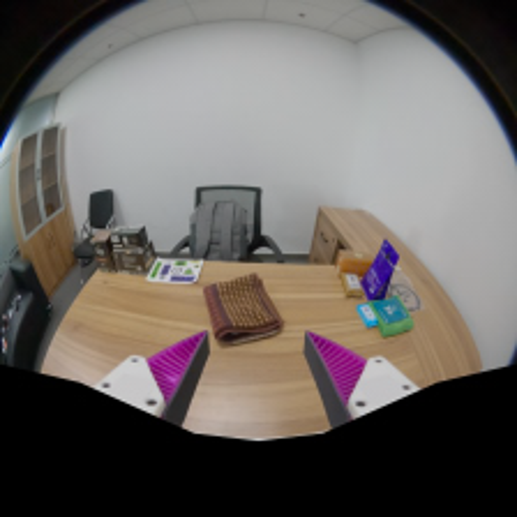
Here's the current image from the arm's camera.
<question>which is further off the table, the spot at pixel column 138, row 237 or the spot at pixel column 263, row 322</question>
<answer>The spot at pixel column 138, row 237</answer>
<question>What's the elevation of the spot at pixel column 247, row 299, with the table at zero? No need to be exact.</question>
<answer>0.03 m</answer>
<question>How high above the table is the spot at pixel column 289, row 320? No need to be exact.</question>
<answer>0.00 m</answer>
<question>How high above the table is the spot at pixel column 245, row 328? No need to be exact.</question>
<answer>0.04 m</answer>
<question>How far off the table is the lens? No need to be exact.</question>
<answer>0.43 m</answer>
